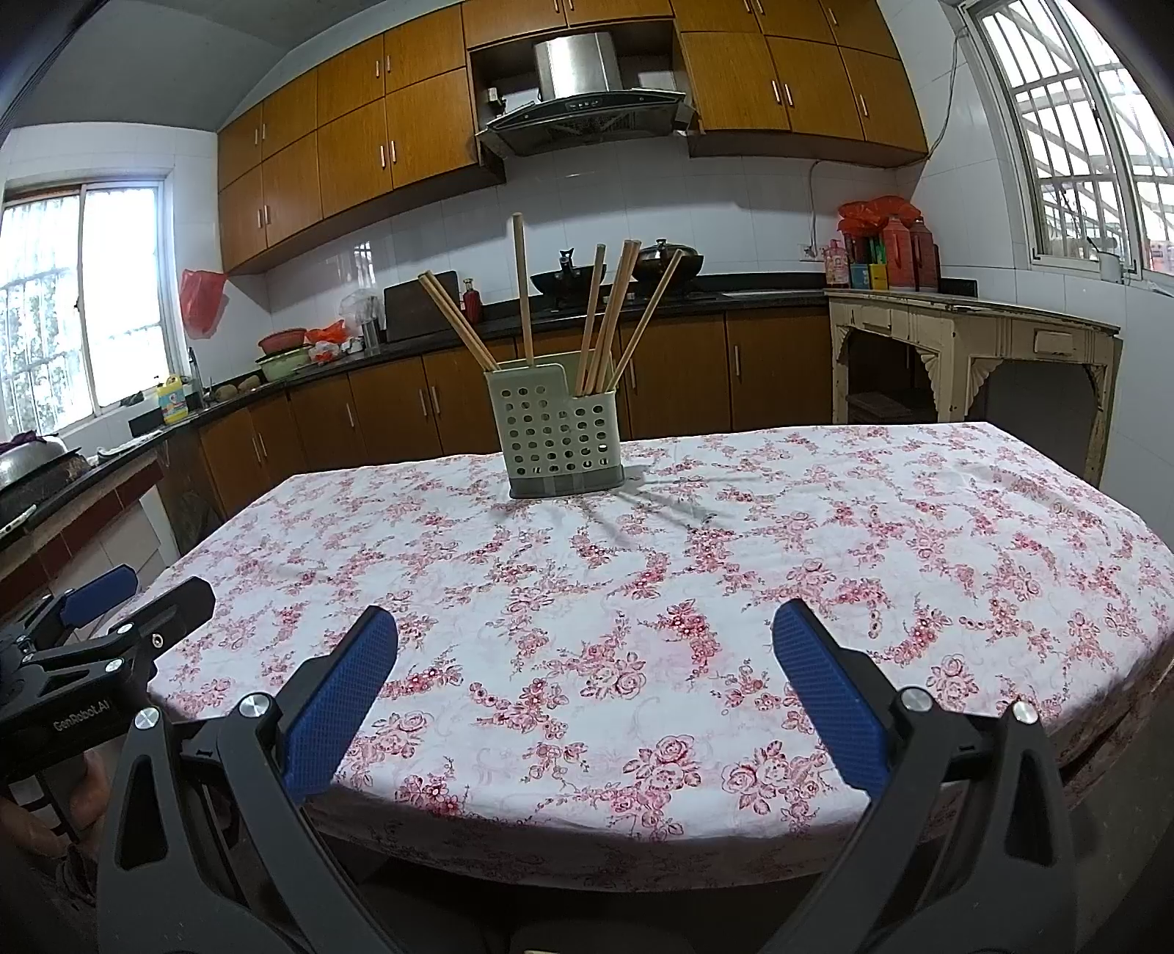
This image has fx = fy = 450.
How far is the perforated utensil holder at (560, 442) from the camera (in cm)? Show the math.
True size ~ 12.5 cm
Edges: (499, 435), (616, 415)
Size in the image = sqrt((616 - 499)**2 + (435 - 415)**2) = 119 px
Distance = focal length * true size / size in the image = 450 * 12.5 / 119 = 47.3 cm
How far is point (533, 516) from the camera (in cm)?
45.4
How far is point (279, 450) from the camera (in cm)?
168.0
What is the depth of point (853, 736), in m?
0.064
